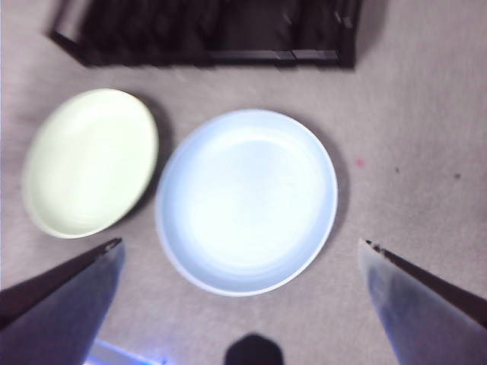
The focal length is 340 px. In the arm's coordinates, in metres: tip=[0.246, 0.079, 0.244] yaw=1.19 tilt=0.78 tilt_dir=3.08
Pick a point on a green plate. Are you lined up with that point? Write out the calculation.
Green plate: at (90, 161)
Spot straight below the gripper: (315, 287)
Gap right in the picture ≈ -0.291 m
Gap up in the picture ≈ 0.166 m
Picture right, in the arm's axes = (cos(yaw), sin(yaw)) = (cos(1.19), sin(1.19)) = (0.372, 0.928)
Picture up, in the arm's axes = (-sin(yaw), cos(yaw)) = (-0.928, 0.372)
Move = gap right * picture right + gap up * picture up = -0.291 * (0.372, 0.928) + 0.166 * (-0.928, 0.372) = (-0.262, -0.208) m
New position = tip + move = (0.246, 0.079) + (-0.262, -0.208) = (-0.016, -0.129) m
Length of the move = sqrt((-0.262)^2 + (-0.208)^2) = 0.335 m
Lined up (within 0.02 m)? 0.335 >= 0.02, so no
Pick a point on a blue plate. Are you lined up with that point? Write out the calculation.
Blue plate: at (245, 199)
Spot straight below the gripper: (315, 287)
Gap right in the picture ≈ -0.071 m
Gap up in the picture ≈ 0.093 m
Picture right, in the arm's axes = (cos(yaw), sin(yaw)) = (cos(1.19), sin(1.19)) = (0.372, 0.928)
Picture up, in the arm's axes = (-sin(yaw), cos(yaw)) = (-0.928, 0.372)
Move = gap right * picture right + gap up * picture up = -0.071 * (0.372, 0.928) + 0.093 * (-0.928, 0.372) = (-0.113, -0.031) m
New position = tip + move = (0.246, 0.079) + (-0.113, -0.031) = (0.133, 0.048) m
Length of the move = sqrt((-0.113)^2 + (-0.031)^2) = 0.117 m
Lined up (within 0.02 m)? 0.117 >= 0.02, so no
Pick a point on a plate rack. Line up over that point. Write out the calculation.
Plate rack: at (209, 31)
Spot straight below the gripper: (315, 287)
Gap right in the picture ≈ -0.114 m
Gap up in the picture ≈ 0.318 m
Picture right, in the arm's axes = (cos(yaw), sin(yaw)) = (cos(1.19), sin(1.19)) = (0.372, 0.928)
Picture up, in the arm's axes = (-sin(yaw), cos(yaw)) = (-0.928, 0.372)
Move = gap right * picture right + gap up * picture up = -0.114 * (0.372, 0.928) + 0.318 * (-0.928, 0.372) = (-0.338, 0.013) m
New position = tip + move = (0.246, 0.079) + (-0.338, 0.013) = (-0.092, 0.092) m
Length of the move = sqrt((-0.338)^2 + 0.013^2) = 0.338 m
Lined up already (within 0.02 m)? 0.338 >= 0.02, so no
